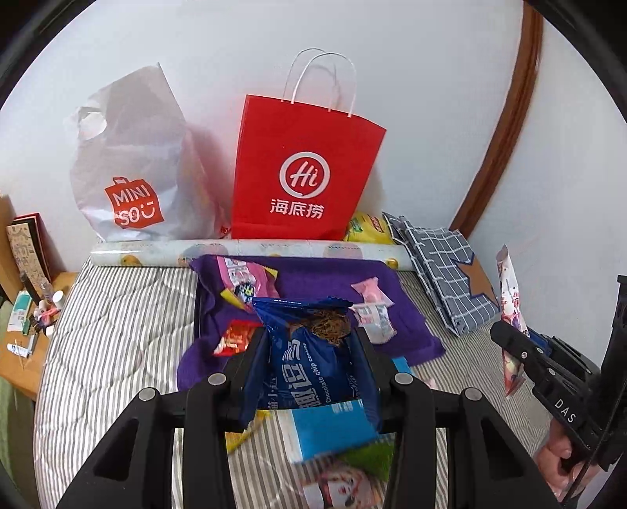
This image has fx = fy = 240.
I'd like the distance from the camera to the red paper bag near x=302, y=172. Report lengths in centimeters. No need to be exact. roughly 37 centimeters
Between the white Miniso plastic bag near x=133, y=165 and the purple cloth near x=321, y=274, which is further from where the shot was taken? the purple cloth
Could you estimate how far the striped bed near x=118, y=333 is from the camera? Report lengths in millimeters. roughly 244 millimeters
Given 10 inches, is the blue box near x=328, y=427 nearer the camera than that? yes
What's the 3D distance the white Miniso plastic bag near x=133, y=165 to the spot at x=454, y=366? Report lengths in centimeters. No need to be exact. roughly 59 centimeters
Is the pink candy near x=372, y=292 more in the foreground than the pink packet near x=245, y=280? no
